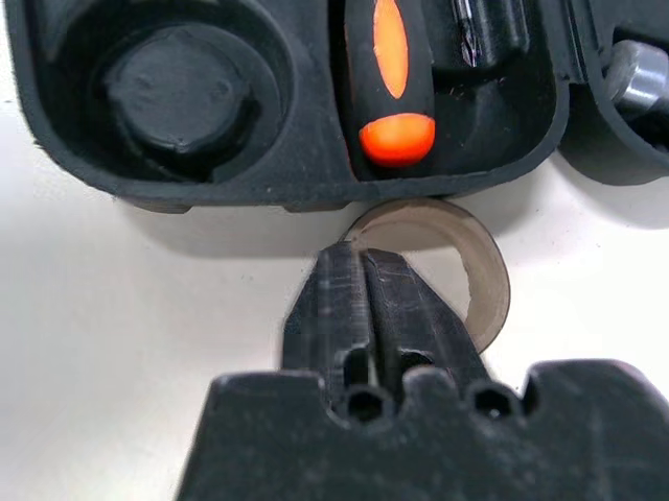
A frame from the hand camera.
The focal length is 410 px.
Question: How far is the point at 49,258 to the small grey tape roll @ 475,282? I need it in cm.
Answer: 13.0 cm.

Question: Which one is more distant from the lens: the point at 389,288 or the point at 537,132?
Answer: The point at 537,132.

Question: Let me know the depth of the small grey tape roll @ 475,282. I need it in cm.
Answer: 13.6 cm.

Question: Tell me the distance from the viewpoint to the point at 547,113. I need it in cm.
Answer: 12.5 cm.

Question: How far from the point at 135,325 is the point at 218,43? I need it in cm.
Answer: 8.6 cm.

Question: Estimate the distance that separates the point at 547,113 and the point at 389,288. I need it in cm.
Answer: 8.6 cm.

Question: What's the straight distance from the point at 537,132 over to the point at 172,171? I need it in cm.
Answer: 10.9 cm.

